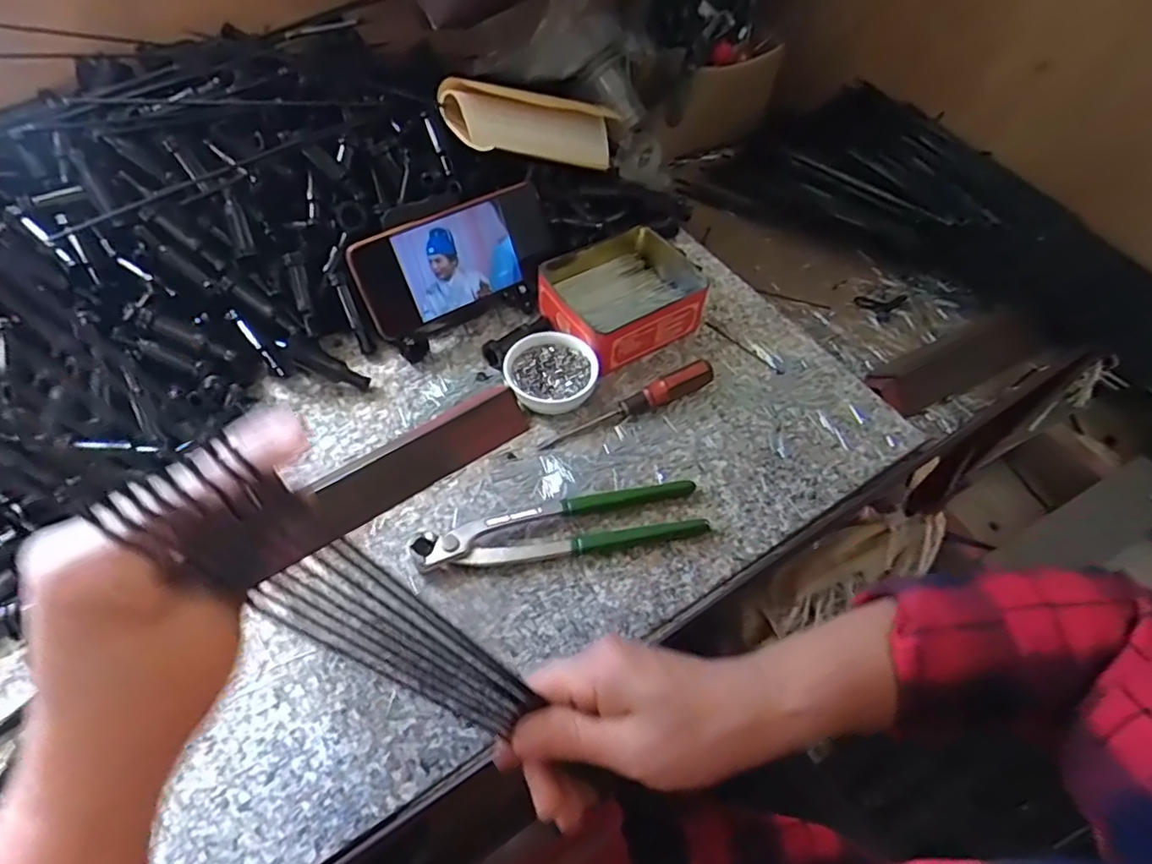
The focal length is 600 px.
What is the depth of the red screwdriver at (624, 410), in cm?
46.9
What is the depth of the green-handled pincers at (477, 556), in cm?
41.2
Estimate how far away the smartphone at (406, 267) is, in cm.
50.2
